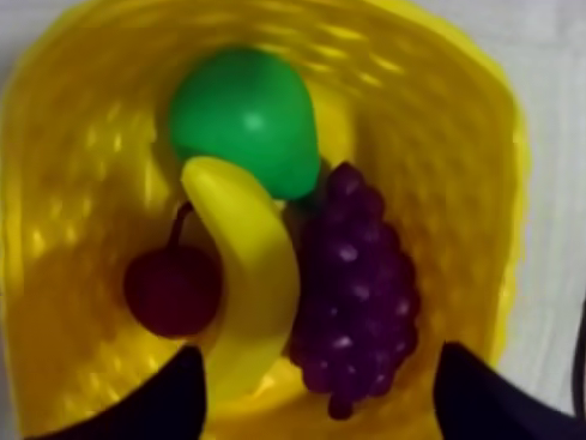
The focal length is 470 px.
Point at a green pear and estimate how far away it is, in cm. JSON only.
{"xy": [246, 115], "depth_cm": 19.3}
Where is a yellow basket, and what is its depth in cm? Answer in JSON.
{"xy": [66, 134], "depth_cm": 17.3}
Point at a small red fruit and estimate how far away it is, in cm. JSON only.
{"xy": [173, 289], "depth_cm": 22.2}
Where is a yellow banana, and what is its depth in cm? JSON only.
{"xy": [246, 271], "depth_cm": 19.4}
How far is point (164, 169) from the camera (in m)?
0.23
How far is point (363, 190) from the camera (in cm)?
22.7
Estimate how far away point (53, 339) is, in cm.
17.4
